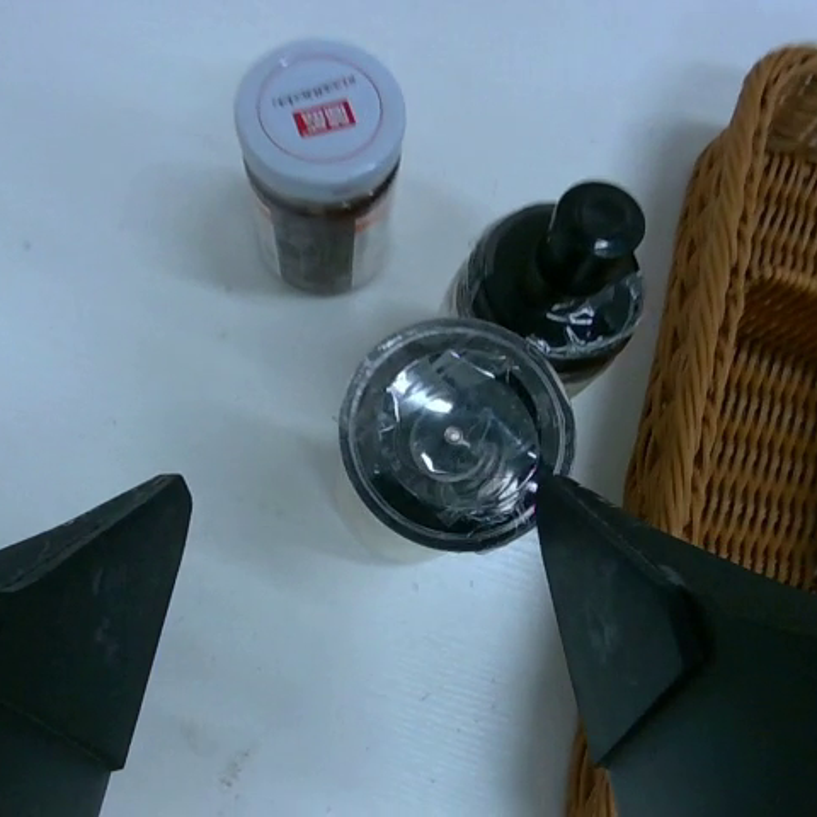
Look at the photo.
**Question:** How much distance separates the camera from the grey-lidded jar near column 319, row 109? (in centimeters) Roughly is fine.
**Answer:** 23 centimeters

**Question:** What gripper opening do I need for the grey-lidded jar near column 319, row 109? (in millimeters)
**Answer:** 55 millimeters

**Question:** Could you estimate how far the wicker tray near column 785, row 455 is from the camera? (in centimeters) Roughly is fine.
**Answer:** 31 centimeters

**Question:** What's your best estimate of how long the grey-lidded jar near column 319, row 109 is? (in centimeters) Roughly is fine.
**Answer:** 10 centimeters

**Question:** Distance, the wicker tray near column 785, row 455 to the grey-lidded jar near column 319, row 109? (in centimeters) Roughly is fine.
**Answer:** 26 centimeters

